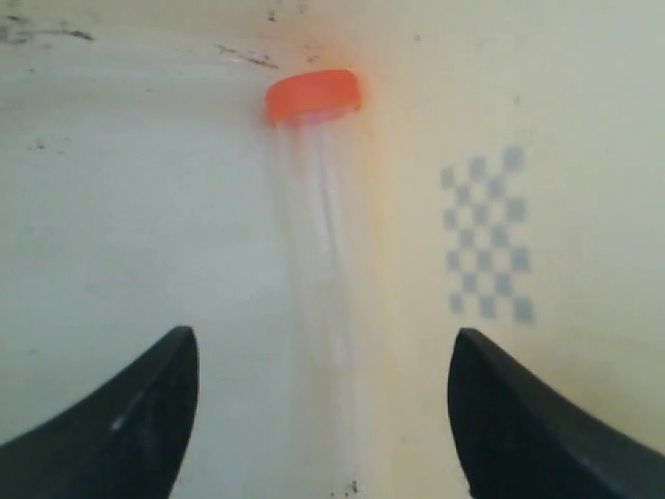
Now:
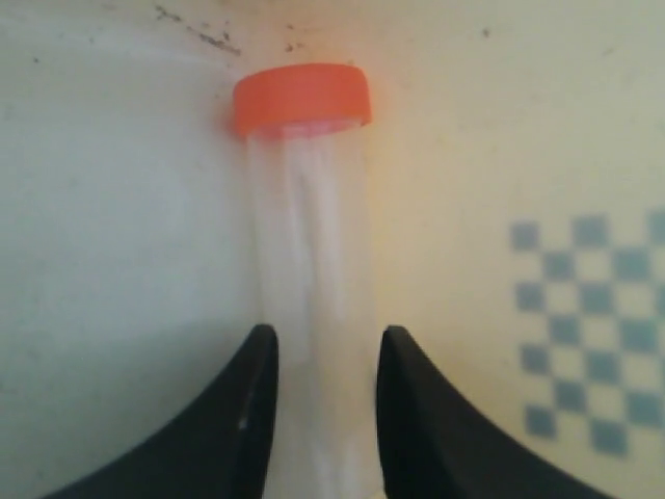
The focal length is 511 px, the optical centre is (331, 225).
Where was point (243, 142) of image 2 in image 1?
[270, 141]
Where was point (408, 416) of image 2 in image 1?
on the gripper
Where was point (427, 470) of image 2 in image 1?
on the gripper
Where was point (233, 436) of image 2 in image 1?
on the gripper
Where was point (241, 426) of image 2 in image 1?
on the gripper
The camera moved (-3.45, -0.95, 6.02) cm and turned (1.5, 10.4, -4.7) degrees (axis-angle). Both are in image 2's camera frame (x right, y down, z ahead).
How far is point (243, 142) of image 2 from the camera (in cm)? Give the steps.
Same point in image 1: (270, 141)
Lens distortion: small
Corrected for the turn = (270, 141) rotated by (-1.5, -10.4, 4.7) degrees = (180, 143)
Shift in x = 180 - 243 = -63 px
Pixels from centre = 180 - 331 = -151 px
Depth = (focal length * move right - pixels from centre * move ahead) / shift = (511 * (-3.45) - (-151) * 6.02) / (-63) = (-1762.95 - (-909.02)) / (-63) = -853.93 / (-63) = 13.6 cm
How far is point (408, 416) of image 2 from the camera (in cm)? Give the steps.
Same point in image 1: it moves with the camera, so can't triangulate
Estimated depth ~ 8.1 cm
